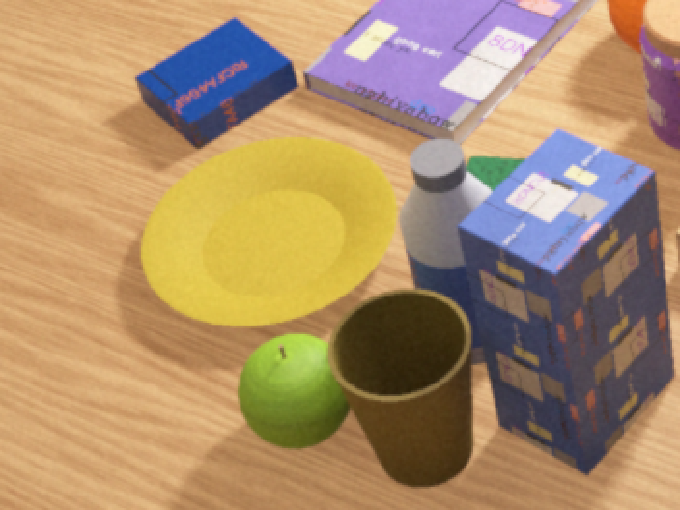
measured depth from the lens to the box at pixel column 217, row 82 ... 128 cm
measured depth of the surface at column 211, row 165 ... 123 cm
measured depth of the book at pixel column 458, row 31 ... 128 cm
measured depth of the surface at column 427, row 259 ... 103 cm
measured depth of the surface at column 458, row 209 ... 102 cm
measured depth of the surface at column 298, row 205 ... 121 cm
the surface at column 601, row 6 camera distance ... 130 cm
